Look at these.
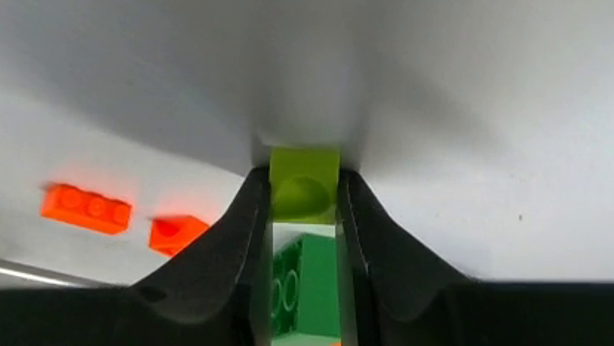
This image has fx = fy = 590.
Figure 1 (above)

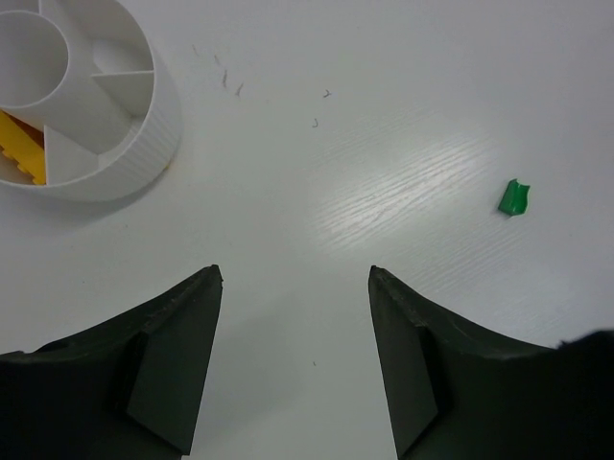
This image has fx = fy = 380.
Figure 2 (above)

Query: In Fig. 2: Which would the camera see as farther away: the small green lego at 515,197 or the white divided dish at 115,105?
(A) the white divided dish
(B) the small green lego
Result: (B)
